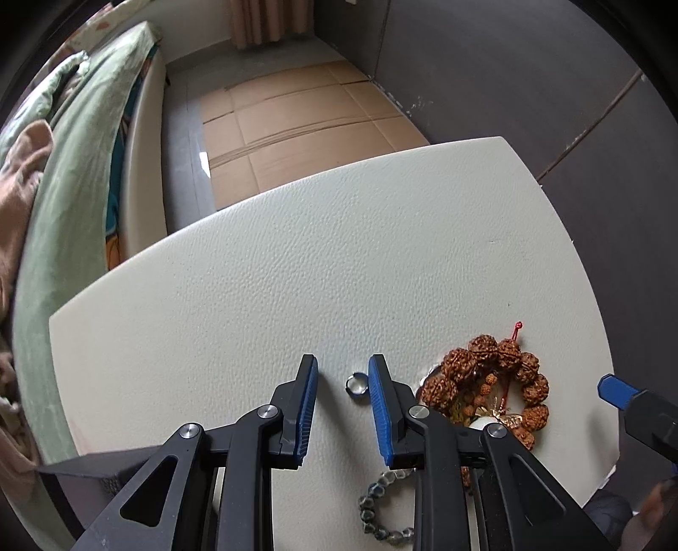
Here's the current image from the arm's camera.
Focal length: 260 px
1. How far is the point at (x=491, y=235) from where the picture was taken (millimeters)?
about 149 millimeters
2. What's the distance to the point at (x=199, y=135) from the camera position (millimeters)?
about 688 millimeters
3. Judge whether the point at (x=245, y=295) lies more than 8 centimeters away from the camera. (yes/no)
yes
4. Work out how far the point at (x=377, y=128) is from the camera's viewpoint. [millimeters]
about 720 millimeters
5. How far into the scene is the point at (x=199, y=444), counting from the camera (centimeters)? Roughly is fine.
about 6 centimeters
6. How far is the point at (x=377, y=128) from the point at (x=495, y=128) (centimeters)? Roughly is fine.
about 39 centimeters
